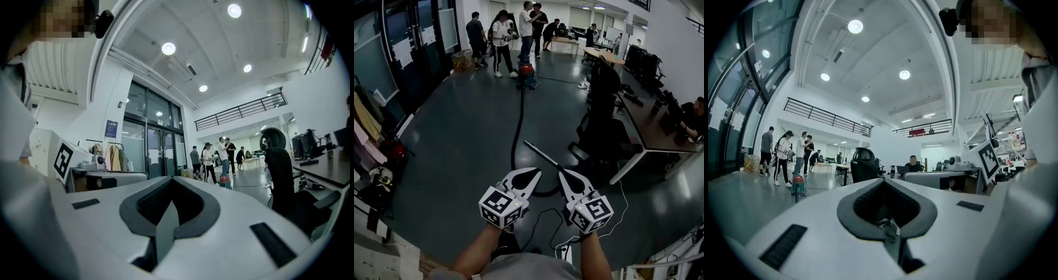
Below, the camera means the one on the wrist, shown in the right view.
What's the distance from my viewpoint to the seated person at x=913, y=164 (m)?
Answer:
I'd estimate 2.193 m.
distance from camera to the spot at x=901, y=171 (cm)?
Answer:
185.3 cm from the camera.
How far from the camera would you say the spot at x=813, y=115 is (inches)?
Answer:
Depth: 157.1 in.
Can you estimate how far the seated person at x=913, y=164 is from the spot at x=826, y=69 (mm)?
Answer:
That's roughly 6609 mm.
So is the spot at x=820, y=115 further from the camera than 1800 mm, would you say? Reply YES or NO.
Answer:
YES.
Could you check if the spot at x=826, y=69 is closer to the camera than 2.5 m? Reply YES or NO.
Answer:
NO.
